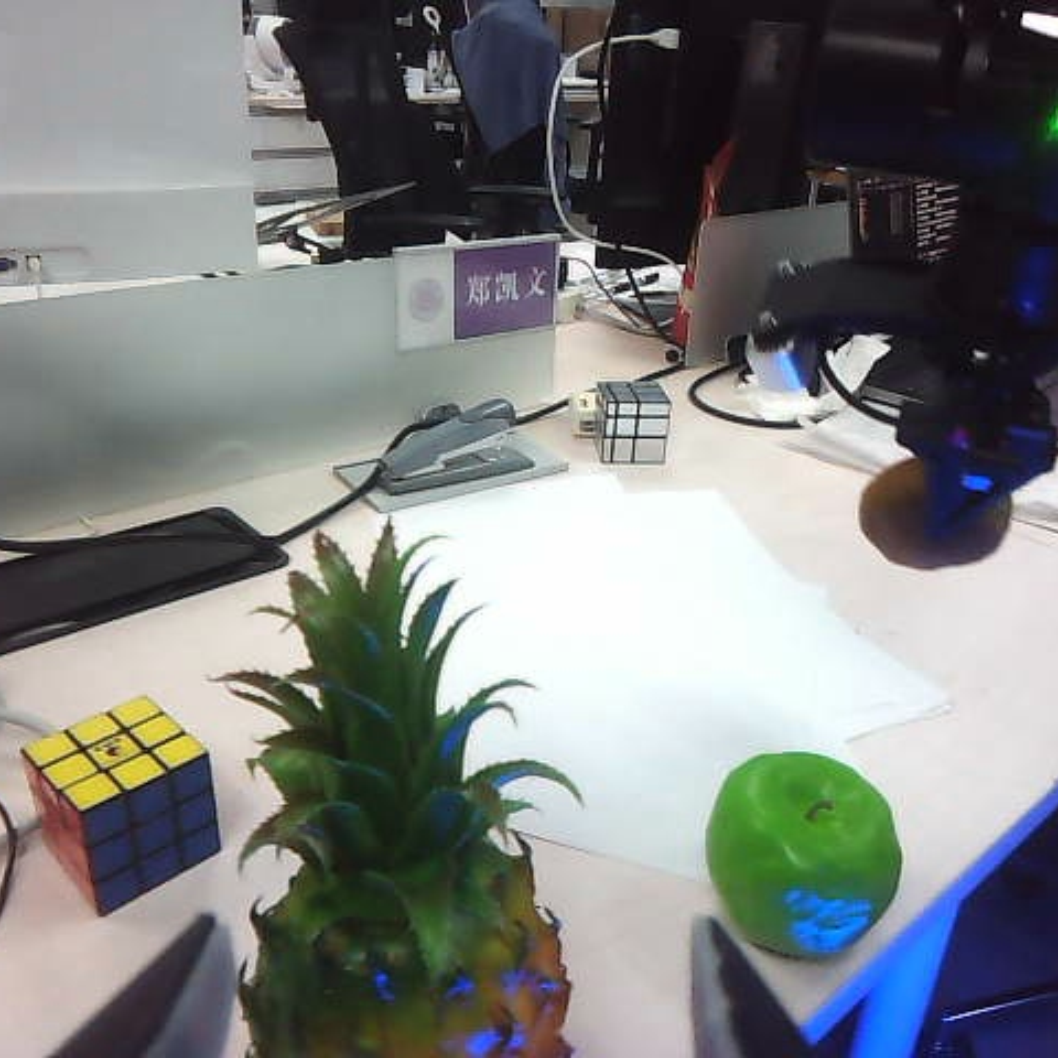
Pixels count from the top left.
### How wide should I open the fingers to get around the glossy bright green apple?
7.8 centimeters

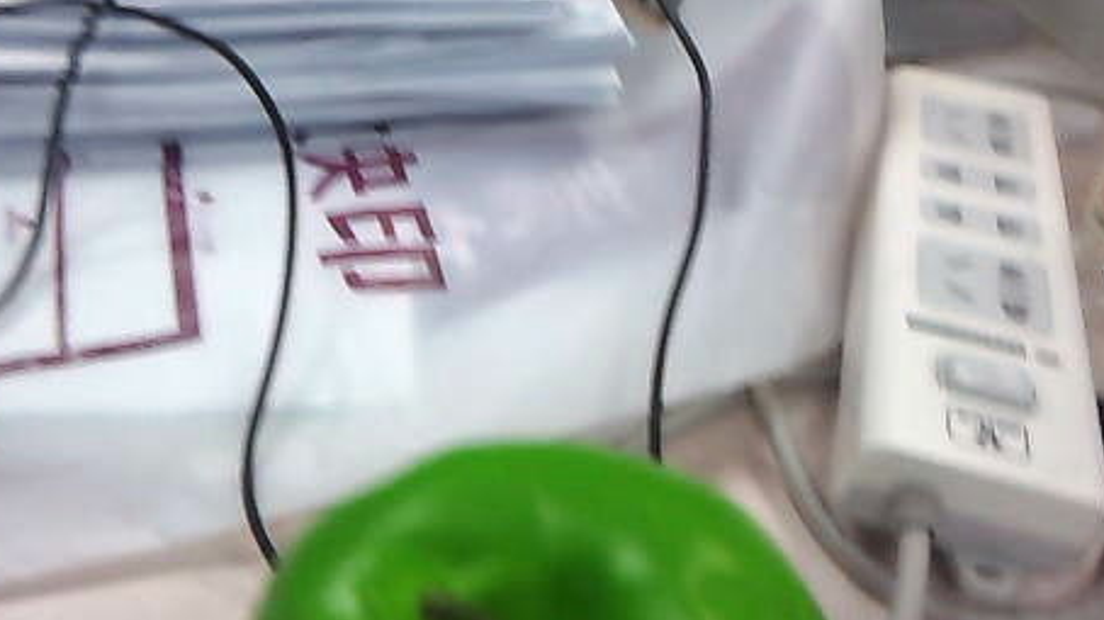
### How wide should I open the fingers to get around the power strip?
6.2 centimeters

